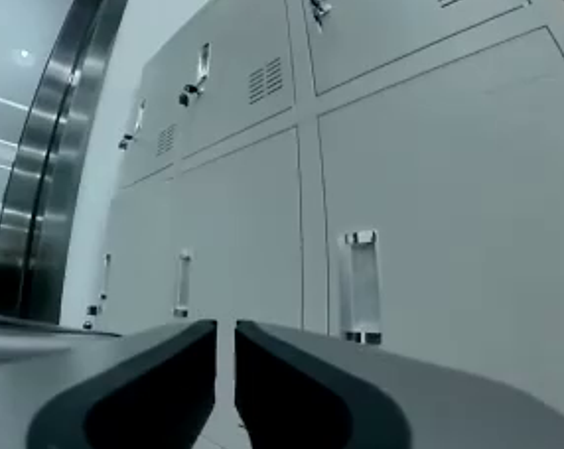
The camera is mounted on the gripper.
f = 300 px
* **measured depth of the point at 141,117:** 71.7 cm
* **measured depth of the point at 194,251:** 45.6 cm
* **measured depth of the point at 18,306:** 63.5 cm
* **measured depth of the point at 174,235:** 49.8 cm
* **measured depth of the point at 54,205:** 58.8 cm
